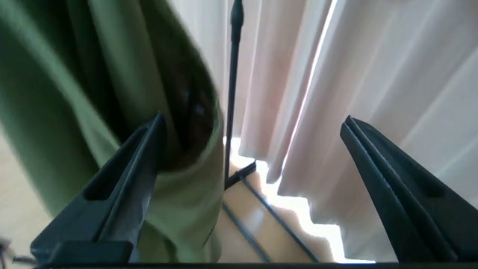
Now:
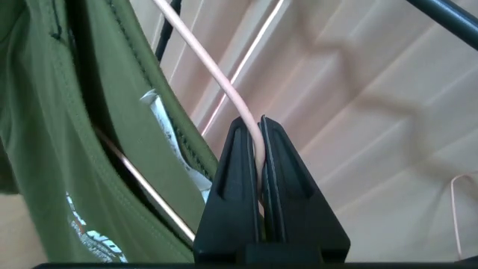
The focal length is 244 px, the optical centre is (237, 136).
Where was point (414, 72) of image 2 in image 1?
out of view
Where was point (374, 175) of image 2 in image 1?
out of view
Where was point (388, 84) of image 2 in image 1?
out of view
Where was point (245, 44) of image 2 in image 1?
[316, 21]
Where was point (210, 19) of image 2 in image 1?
[272, 11]
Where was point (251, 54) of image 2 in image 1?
[325, 30]
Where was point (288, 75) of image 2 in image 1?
[377, 36]
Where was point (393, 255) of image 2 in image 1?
out of view
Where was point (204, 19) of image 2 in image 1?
[266, 13]
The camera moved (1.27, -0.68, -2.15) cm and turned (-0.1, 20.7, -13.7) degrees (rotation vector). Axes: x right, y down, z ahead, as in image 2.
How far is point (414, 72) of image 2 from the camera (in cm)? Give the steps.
Match in image 1: out of view, so can't triangulate
Depth by eye ≈ 46.4 cm
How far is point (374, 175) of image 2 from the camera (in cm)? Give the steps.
Match in image 1: out of view, so can't triangulate
Depth by eye ≈ 59.0 cm
